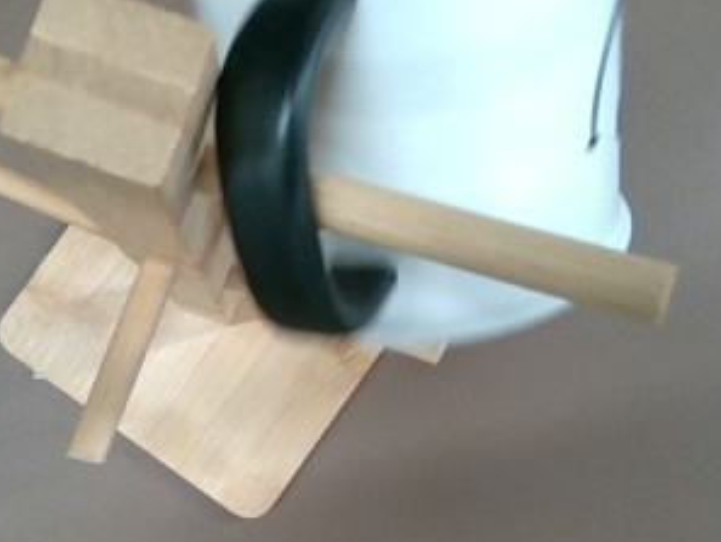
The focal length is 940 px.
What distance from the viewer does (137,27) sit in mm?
134

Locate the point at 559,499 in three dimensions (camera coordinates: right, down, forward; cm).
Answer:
(10.1, 11.6, 47.9)

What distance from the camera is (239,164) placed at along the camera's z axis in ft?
0.47

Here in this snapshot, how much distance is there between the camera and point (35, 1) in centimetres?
47.8

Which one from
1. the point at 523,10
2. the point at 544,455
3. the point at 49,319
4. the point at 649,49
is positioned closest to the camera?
the point at 523,10

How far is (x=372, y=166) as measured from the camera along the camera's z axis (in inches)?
7.24

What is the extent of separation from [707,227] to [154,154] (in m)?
0.42

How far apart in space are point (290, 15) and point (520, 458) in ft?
1.21

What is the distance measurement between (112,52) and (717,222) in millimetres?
430

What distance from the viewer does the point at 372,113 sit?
17.9 cm

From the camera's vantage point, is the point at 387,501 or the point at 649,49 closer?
the point at 387,501

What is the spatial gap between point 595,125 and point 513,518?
0.32 m

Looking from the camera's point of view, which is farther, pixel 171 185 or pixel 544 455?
pixel 544 455

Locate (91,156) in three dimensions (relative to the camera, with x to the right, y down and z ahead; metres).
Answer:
(-0.038, -0.016, 0.133)

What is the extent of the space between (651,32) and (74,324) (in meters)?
0.33

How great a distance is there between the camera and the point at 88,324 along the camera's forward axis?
452mm

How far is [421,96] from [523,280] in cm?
4.7

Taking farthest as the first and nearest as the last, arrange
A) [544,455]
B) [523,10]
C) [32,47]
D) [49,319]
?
[544,455], [49,319], [523,10], [32,47]

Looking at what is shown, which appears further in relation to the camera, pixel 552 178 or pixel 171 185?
pixel 552 178

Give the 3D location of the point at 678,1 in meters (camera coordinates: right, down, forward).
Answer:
(0.164, -0.139, 0.516)

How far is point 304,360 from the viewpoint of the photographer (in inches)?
18.17

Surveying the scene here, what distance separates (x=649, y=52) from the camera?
0.51 metres

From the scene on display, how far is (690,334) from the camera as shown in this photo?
1.627 feet
